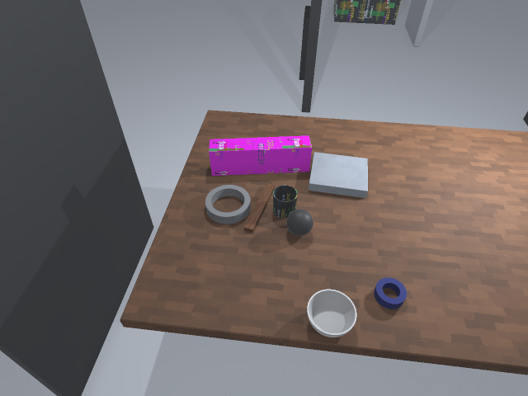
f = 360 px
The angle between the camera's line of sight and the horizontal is 45°.
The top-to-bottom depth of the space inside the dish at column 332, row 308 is 0.033 metres.
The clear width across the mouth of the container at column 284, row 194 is 0.050 metres.
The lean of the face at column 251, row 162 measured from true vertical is 0°.
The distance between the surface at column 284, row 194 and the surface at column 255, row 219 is 0.093 metres.
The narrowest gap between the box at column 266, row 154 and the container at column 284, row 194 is 0.101 metres.
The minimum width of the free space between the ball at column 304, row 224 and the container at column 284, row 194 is 0.014 metres.
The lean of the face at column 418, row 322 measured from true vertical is 90°.
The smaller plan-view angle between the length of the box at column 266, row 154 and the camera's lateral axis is 4°.
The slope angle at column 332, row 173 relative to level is 0°.
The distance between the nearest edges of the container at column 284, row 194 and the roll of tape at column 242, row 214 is 0.051 metres.
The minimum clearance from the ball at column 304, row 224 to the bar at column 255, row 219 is 0.065 metres.
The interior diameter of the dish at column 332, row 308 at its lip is 0.079 metres.
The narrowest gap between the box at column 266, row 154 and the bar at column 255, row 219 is 0.047 metres.
